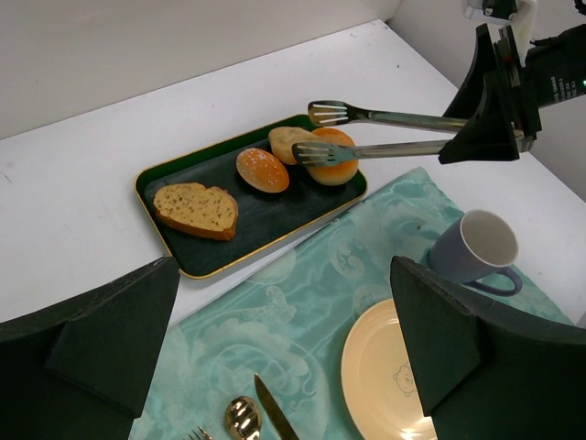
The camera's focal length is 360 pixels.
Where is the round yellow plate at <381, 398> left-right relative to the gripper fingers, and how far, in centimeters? For the round yellow plate at <381, 398>: 11 centimeters right.
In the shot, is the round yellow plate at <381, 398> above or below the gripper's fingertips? In the shot, the round yellow plate at <381, 398> is below the gripper's fingertips.
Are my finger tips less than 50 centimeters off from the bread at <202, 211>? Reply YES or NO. YES.
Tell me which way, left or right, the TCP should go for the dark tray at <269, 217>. I'd say left.
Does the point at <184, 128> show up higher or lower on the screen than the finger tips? The point at <184, 128> is higher in the image.
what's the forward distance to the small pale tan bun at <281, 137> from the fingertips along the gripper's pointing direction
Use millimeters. Approx. 353 millimeters.
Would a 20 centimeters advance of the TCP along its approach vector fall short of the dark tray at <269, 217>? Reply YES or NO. YES.
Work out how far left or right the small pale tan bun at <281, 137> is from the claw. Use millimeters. Something like 14 millimeters left.
